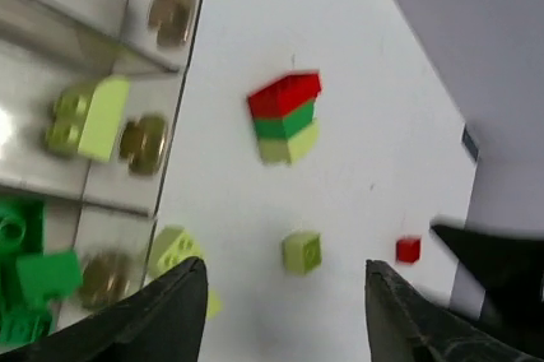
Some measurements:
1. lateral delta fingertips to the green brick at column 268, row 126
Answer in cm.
The lateral move that lines the hand up with the green brick at column 268, row 126 is 2.5 cm to the left.
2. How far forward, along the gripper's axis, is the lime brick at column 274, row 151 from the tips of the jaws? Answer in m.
The remaining forward travel before the fingers are even with the lime brick at column 274, row 151 is 0.224 m.
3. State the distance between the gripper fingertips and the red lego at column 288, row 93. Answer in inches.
The gap between the jaw tips and the red lego at column 288, row 93 is about 10.8 in.
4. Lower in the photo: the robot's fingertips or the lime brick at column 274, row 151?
In the photo, the robot's fingertips appear lower than the lime brick at column 274, row 151.
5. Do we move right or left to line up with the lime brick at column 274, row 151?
Relative to the gripper, the lime brick at column 274, row 151 is on the left.
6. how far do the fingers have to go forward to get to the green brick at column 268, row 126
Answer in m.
Along where the gripper points, the separation between its tips and the green brick at column 268, row 126 is 0.232 m.
